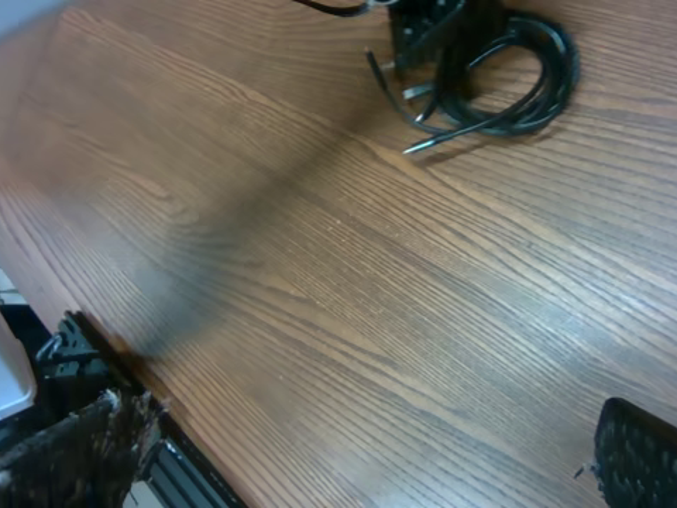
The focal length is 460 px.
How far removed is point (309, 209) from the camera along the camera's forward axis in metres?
0.472

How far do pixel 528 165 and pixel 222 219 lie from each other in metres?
0.336

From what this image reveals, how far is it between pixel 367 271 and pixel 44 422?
0.333m

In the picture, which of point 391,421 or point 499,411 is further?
point 391,421

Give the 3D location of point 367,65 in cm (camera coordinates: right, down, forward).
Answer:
(3.0, -19.2, 46.3)

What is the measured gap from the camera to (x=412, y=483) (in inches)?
14.66

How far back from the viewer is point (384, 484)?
1.263 ft

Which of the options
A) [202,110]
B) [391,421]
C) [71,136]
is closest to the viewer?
[391,421]

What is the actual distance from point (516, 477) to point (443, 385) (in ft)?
0.279

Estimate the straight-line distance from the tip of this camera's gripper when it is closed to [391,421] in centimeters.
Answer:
31.8

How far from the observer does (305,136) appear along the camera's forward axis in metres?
0.490

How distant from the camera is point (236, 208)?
52.5cm

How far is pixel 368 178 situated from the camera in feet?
1.444

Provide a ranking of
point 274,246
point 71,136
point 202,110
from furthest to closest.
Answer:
point 71,136 > point 202,110 > point 274,246

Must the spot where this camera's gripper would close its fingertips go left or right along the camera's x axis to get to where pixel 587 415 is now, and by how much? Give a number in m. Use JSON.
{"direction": "right", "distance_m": 0.171}

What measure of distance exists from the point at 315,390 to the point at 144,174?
0.378m

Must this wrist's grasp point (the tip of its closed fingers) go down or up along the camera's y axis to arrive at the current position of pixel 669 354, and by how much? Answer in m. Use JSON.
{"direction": "down", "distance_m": 0.035}

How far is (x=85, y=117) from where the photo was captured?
28.28 inches

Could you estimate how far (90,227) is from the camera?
66.3 cm

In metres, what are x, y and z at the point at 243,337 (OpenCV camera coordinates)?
(-0.099, 0.088, 0.490)

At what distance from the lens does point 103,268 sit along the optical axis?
0.635 m

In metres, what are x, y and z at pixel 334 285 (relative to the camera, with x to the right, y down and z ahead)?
(-0.002, 0.030, 0.441)

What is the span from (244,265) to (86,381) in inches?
8.30

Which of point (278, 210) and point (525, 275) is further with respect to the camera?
point (278, 210)

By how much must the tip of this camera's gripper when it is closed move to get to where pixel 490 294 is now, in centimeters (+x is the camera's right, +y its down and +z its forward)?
(11.6, -0.2, 26.8)

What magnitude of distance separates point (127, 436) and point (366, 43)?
460 mm

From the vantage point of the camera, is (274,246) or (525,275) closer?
(525,275)
